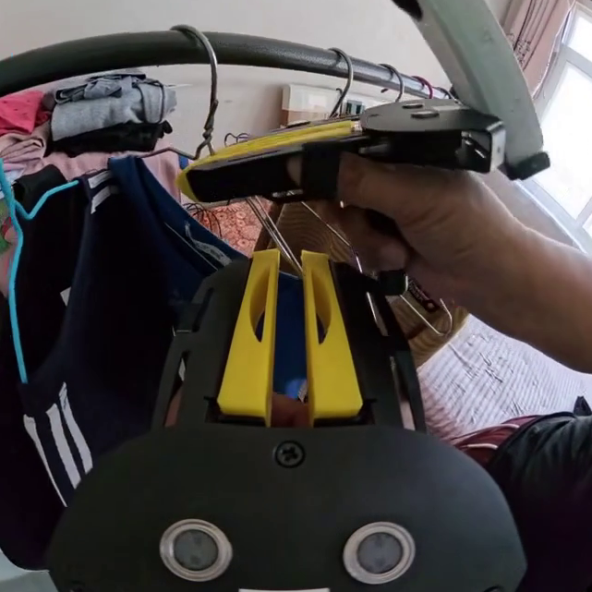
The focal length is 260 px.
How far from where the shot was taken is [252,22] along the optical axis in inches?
30.81

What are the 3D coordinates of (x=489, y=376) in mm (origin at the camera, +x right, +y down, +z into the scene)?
(1375, 619, 1539)

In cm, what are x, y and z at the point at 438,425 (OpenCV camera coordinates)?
(83.6, 78.6, 133.2)

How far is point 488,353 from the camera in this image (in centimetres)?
165.2

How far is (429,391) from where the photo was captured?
53.90 inches

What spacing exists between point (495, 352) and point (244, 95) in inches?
98.84

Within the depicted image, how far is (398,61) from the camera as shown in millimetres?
1362

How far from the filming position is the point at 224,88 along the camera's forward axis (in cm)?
111.2

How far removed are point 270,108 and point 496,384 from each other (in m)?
2.433

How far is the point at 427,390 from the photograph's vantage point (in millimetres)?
1372

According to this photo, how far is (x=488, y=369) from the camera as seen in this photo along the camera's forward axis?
5.135 feet

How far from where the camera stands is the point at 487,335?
1744mm

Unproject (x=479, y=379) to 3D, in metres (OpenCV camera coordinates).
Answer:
(1.251, 0.609, 1.506)

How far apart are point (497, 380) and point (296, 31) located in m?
2.567

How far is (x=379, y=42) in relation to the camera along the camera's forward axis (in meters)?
1.164
